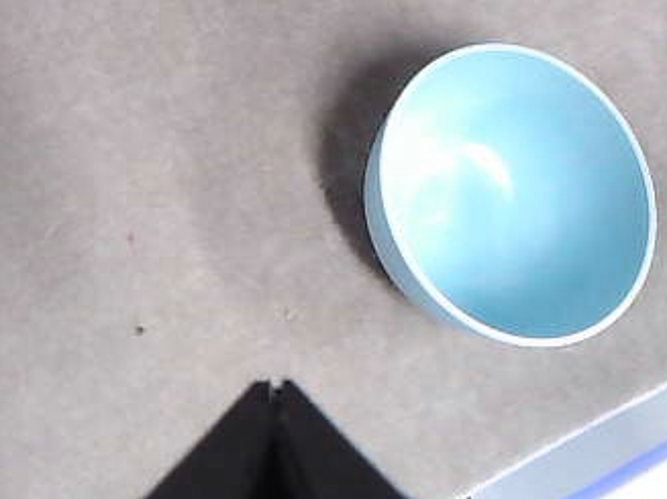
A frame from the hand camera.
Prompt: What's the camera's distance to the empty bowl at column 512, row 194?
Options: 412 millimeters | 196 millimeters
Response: 412 millimeters

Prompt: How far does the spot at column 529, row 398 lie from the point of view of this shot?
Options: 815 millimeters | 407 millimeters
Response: 407 millimeters

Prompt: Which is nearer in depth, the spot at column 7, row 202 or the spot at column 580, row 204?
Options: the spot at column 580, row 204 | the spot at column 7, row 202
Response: the spot at column 7, row 202

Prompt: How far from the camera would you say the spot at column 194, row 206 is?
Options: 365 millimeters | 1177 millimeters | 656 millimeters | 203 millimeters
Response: 365 millimeters

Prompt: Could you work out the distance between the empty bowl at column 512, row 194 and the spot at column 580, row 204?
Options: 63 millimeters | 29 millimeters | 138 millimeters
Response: 29 millimeters

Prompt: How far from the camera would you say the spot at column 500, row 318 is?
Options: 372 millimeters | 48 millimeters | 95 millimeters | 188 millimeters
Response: 372 millimeters

